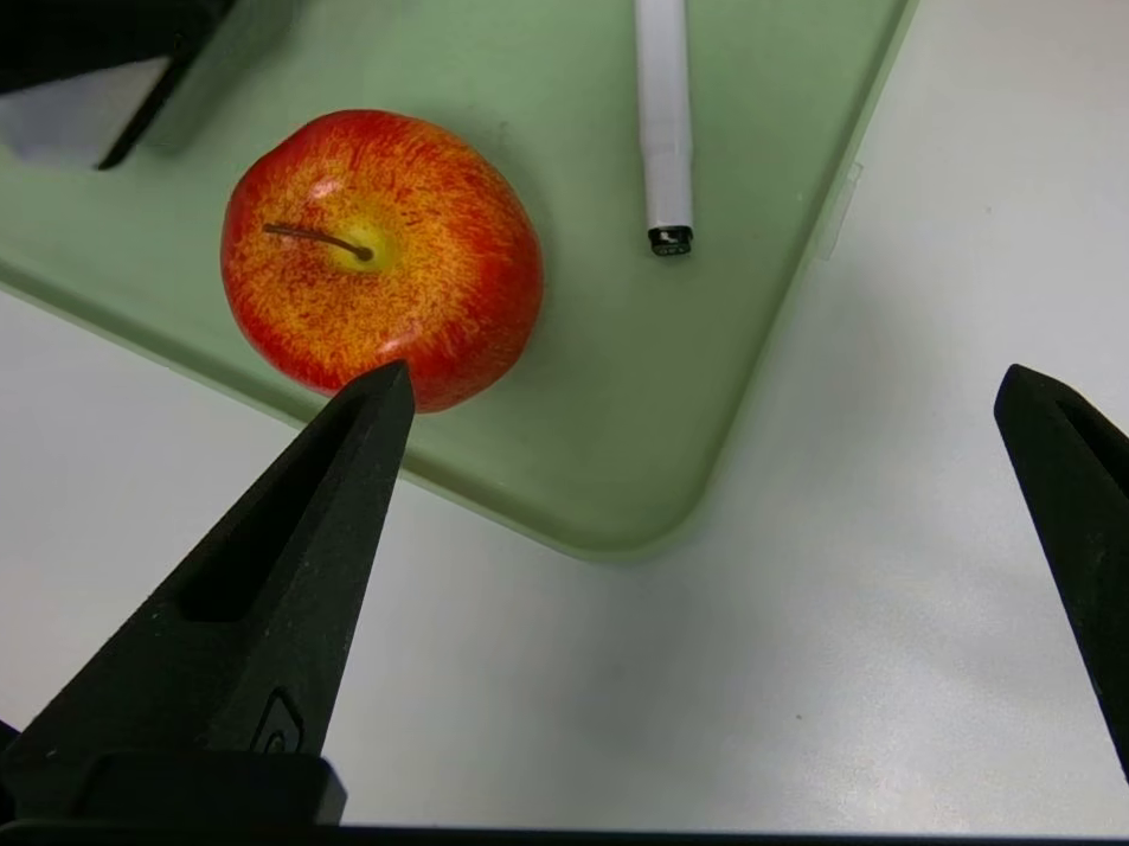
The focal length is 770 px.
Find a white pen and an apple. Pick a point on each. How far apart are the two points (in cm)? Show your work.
White pen: pixel (658, 47), depth: about 22.7 cm
Apple: pixel (378, 255), depth: about 18.6 cm
Offset in the image plane: about 9.9 cm
Depth offset = 22.7 - 18.6 = 4.1 cm
Total distance = sqrt(offset in the image plane^2 + depth offset^2) = sqrt(9.9^2 + 4.1^2) = 10.7 cm
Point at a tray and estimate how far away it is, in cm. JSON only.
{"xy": [578, 450], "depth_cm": 23.9}
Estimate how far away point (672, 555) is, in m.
0.23
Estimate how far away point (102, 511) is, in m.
0.27
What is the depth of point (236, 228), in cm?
18.5
